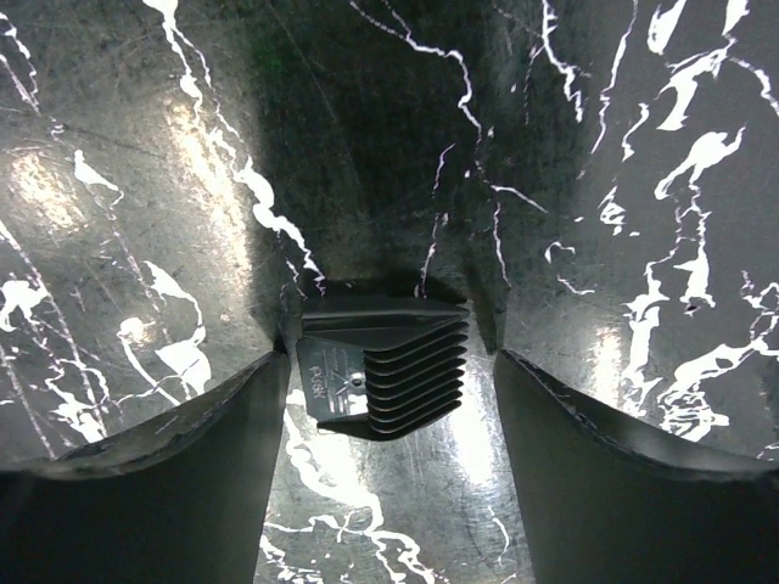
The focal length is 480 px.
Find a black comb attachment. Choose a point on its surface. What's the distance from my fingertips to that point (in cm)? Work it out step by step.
Where the fingertips would meet: pixel (388, 359), depth ≈ 14.9 cm
Black comb attachment: pixel (380, 358), depth ≈ 13.3 cm
Ahead = object depth − fingertip depth = 13.3 − 14.9 = -1.6 cm
Right of the fingertips ≈ -0.2 cm
Down from the fingertips ≈ -0.2 cm
Total distance = √(ahead² + right² + down²) = √((-1.6)² + (-0.2)² + (-0.2)²) = 1.6 cm
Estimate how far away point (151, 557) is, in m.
0.07
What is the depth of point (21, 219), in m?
0.12
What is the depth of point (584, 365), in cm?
15.9
